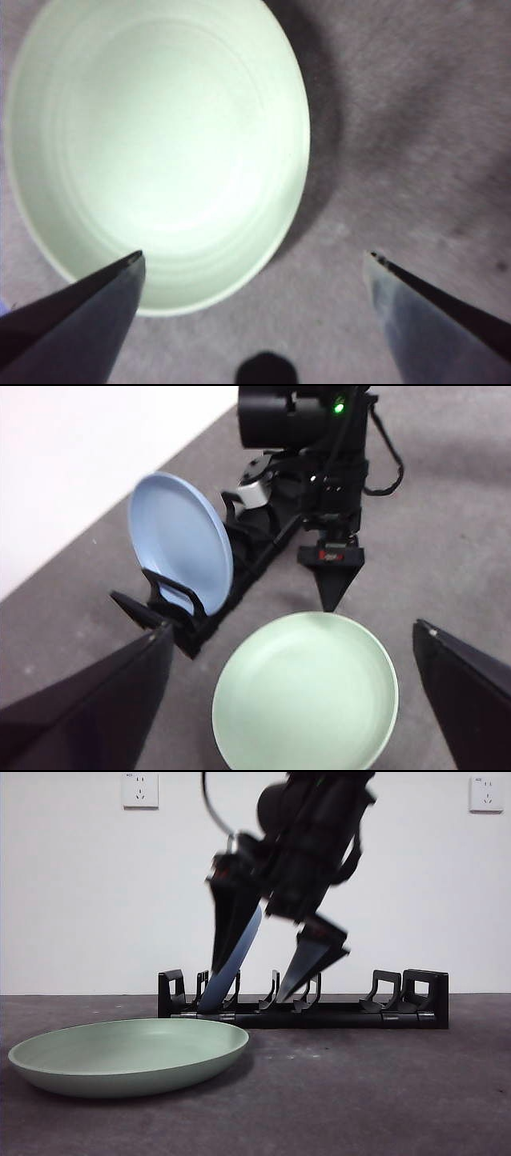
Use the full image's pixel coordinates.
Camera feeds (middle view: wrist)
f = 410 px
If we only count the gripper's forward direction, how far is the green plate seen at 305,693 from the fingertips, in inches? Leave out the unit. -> 10.8
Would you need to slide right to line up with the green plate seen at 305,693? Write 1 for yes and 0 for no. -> 1
